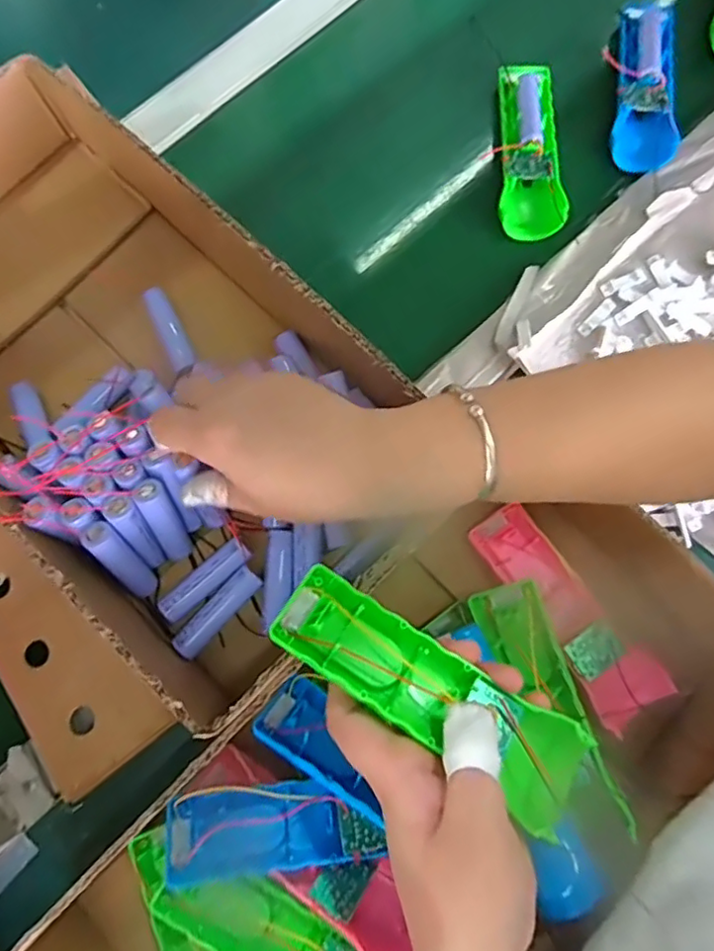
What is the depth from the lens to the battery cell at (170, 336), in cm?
44.0
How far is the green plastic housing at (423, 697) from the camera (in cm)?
27.8
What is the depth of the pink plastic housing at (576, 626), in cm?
40.0
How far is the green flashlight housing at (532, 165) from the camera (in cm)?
49.6
